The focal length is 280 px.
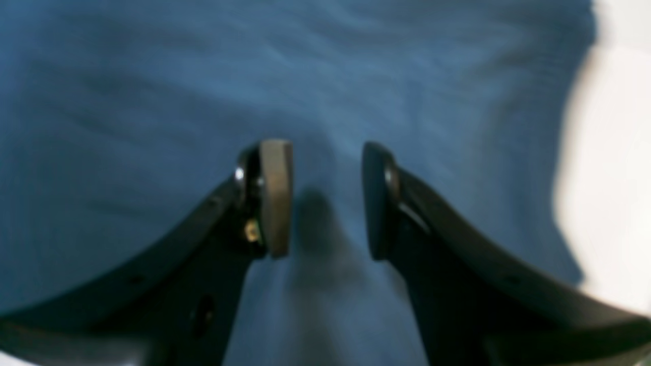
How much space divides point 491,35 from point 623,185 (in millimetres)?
110

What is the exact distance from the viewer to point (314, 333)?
130 millimetres

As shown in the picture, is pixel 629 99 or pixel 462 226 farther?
pixel 629 99

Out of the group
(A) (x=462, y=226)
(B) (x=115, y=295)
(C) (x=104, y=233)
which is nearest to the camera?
(B) (x=115, y=295)

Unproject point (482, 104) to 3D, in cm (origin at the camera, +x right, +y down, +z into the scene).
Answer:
(8.4, -4.3, 15.0)

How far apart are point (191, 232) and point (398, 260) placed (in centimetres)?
6.1

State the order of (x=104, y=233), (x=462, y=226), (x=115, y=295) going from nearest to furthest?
(x=115, y=295)
(x=462, y=226)
(x=104, y=233)

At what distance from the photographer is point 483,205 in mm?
143

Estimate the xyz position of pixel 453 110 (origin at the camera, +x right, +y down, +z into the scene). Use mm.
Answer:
(68, -39, 148)

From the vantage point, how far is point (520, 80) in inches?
6.01

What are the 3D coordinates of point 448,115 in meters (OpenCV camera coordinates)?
(0.065, -0.036, 0.148)

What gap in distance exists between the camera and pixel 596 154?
150 millimetres

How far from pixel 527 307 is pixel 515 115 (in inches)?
5.35

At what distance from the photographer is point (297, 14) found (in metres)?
0.147

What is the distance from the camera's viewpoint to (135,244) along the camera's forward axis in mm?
116

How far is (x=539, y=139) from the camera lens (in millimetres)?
149

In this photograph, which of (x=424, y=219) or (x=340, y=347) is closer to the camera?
(x=424, y=219)

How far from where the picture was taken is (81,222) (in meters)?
0.114

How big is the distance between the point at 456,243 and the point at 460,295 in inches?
0.45

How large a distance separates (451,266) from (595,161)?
0.492ft

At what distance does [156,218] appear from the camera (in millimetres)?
119

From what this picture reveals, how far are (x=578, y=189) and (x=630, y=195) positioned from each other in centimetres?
3.3

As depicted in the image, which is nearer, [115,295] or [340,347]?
[115,295]
